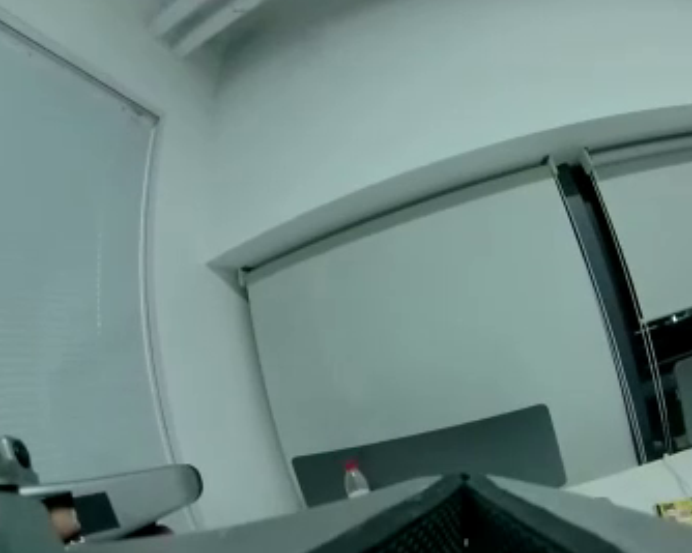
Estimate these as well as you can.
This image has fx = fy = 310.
distance from camera to the surface at (429, 71) in inches?
Answer: 39.9 inches.
What depth would a depth sensor at the camera report for the surface at (357, 429) in inches?
Answer: 39.9 inches.
Estimate the true distance between the surface at (173, 357) and the surface at (651, 112). Answer in inches.
Answer: 68.2 inches.
Find the distance between the surface at (429, 460) and the camera. Answer in inches.
Answer: 27.6 inches.
How far from the camera would you say the surface at (651, 112) is in inches?
Answer: 24.6 inches.
Who is nearer to the camera, the surface at (270, 433) or the surface at (550, 442)?
Answer: The surface at (550, 442).
How far off is the surface at (173, 357) from whoever took this picture in inches?
Answer: 40.9 inches.
